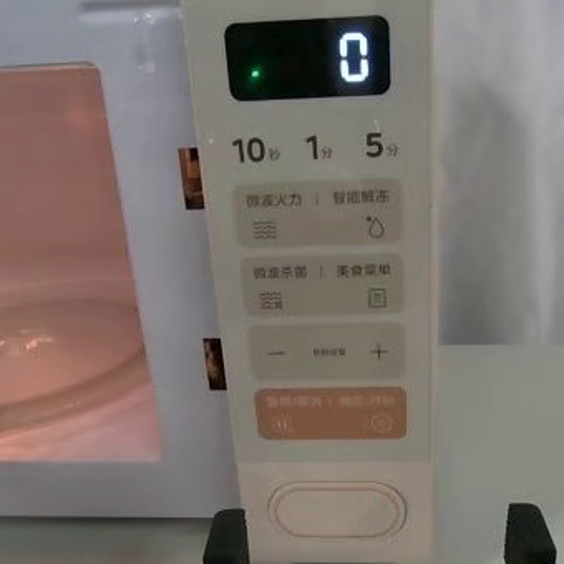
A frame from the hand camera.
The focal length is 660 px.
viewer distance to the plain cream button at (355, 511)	27.3 cm
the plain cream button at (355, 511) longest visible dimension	5.6 cm
